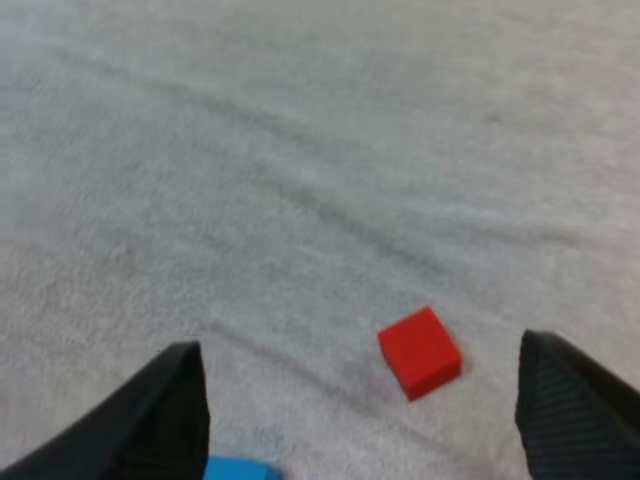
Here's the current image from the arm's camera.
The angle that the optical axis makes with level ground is 59 deg.
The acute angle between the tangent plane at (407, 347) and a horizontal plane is 1 deg.
